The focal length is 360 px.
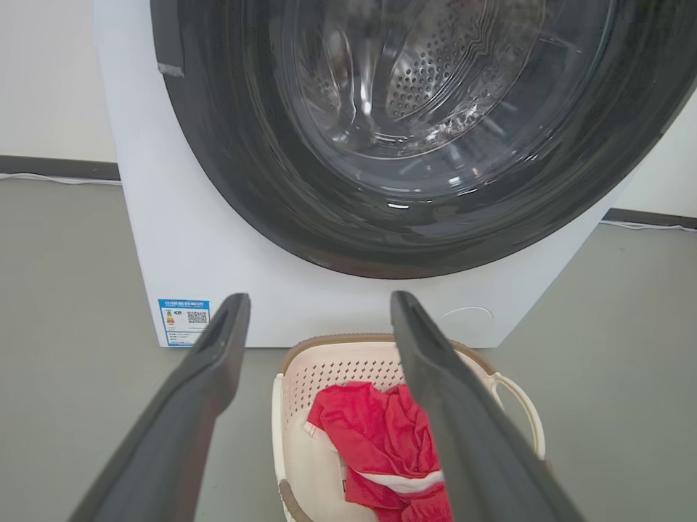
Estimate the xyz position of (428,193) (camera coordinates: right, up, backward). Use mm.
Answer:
(99, 83, -454)

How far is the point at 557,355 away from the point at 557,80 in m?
0.59

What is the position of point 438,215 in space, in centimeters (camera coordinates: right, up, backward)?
(11.2, 5.6, -45.7)

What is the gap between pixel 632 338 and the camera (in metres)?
0.87

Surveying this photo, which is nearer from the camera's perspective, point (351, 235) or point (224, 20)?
point (224, 20)

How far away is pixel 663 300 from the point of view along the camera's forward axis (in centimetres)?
103.2

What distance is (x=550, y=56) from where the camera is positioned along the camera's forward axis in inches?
15.46

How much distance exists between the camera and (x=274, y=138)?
380mm

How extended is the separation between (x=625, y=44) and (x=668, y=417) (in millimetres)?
725

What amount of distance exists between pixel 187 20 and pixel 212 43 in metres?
0.03

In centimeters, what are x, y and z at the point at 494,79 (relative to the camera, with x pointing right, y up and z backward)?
(16.2, 20.2, -41.2)

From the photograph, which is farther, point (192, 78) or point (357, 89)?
point (357, 89)

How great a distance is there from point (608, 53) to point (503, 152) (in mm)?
132

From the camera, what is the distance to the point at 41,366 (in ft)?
1.69

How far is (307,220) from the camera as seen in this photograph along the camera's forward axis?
425 mm

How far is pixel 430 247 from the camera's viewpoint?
0.47m

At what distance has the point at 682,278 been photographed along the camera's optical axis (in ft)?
3.80

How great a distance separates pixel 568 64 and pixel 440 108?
0.14m

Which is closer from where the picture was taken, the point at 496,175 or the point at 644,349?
the point at 496,175

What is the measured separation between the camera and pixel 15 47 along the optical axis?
81.5 cm

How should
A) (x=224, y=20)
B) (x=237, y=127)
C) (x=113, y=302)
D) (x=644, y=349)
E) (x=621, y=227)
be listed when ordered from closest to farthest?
(x=224, y=20) < (x=237, y=127) < (x=113, y=302) < (x=644, y=349) < (x=621, y=227)

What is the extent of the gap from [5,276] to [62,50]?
1.940ft

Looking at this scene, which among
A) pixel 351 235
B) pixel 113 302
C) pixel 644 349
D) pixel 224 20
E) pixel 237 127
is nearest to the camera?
pixel 224 20
